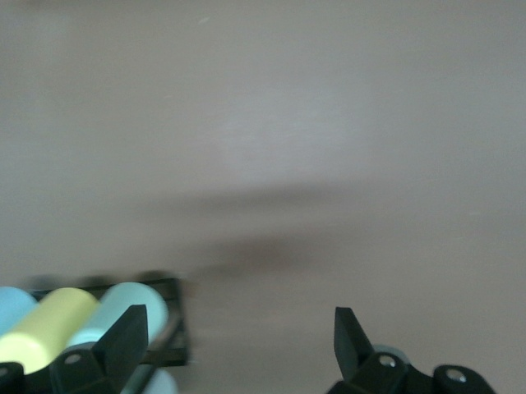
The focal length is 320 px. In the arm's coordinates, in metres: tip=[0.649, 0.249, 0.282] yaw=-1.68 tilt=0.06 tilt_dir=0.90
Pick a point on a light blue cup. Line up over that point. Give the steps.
Light blue cup: at (125, 295)
Where the gripper would land: (265, 223)
Error right in the picture ≈ -0.158 m
Error up in the picture ≈ -0.068 m
Picture right, in the arm's axes = (cos(yaw), sin(yaw)) = (cos(-1.68), sin(-1.68)) = (-0.109, -0.994)
Picture up, in the arm's axes = (-sin(yaw), cos(yaw)) = (0.994, -0.109)
Move = error right × picture right + error up × picture up = -0.158 × (-0.109, -0.994) + (-0.068) × (0.994, -0.109) = (-0.050, 0.164) m
Target = tip + move = (0.649, 0.249) + (-0.050, 0.164) = (0.599, 0.413) m
Length of the move = √((-0.050)² + 0.164²) = 0.171 m
Lined up already (within 0.02 m)? 0.171 ≥ 0.02, so no
